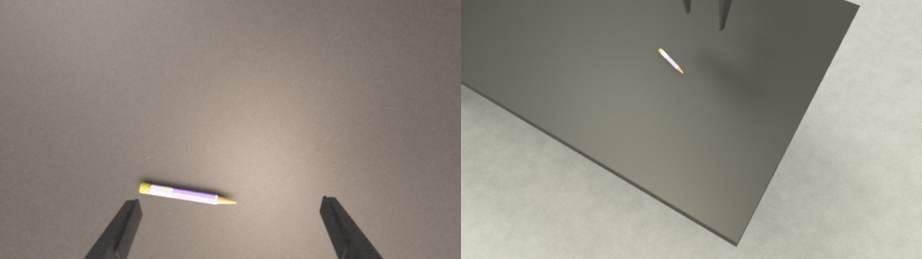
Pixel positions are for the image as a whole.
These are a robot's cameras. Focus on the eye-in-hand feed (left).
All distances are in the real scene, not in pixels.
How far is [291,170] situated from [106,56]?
7.36 inches

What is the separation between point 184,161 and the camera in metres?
0.232

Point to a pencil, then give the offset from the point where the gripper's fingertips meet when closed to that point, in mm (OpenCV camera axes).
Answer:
[183, 194], offset (-47, 26, 117)

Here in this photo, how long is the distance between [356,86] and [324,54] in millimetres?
40

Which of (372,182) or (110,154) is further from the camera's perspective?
(372,182)

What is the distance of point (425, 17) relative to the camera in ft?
0.564

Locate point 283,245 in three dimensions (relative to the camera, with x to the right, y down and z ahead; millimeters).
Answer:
(65, 142, 301)

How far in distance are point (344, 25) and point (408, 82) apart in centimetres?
7.5

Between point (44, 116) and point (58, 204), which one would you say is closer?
point (44, 116)

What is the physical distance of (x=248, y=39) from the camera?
0.177 metres

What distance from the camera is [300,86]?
196mm

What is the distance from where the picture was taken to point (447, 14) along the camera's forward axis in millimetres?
171

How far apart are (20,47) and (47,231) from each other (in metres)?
0.209

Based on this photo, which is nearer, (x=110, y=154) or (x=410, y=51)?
(x=410, y=51)

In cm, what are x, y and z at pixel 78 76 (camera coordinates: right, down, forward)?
(-11.6, -4.0, 18.8)

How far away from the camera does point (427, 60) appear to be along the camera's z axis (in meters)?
0.187

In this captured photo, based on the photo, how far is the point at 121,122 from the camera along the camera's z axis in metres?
0.209

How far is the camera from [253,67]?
0.614 feet
